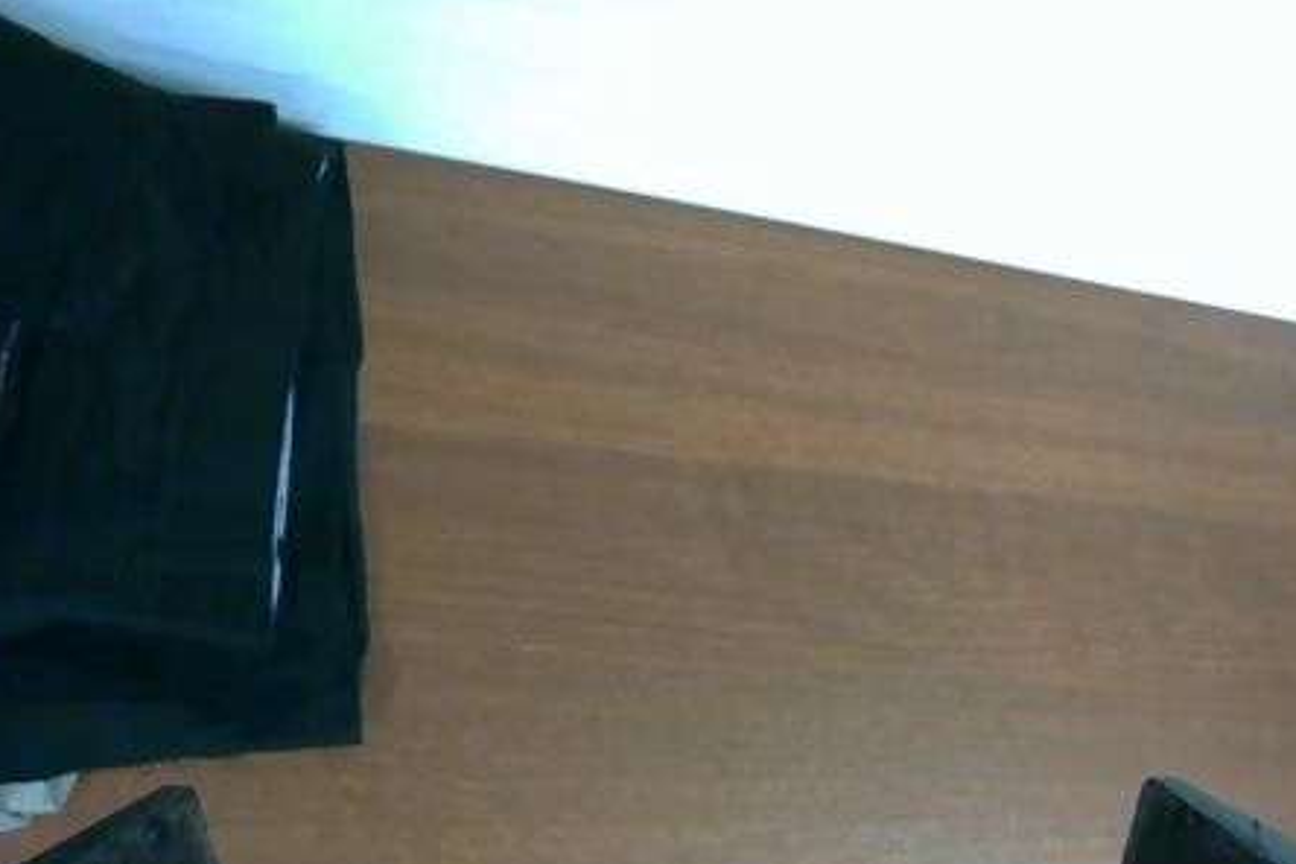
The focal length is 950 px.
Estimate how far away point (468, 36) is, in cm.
41.5
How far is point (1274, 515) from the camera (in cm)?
59.2
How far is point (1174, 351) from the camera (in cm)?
60.6
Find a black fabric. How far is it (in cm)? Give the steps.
Pixel: (48, 261)
Edges: (53, 772), (54, 48)
Size in the image = sqrt((54 - 53)^2 + (772 - 48)^2) = 724 px
Physical size: about 29.5 cm
Depth = focal length * physical size / size in the image = 950 * 29.5 / 724 = 38.7 cm
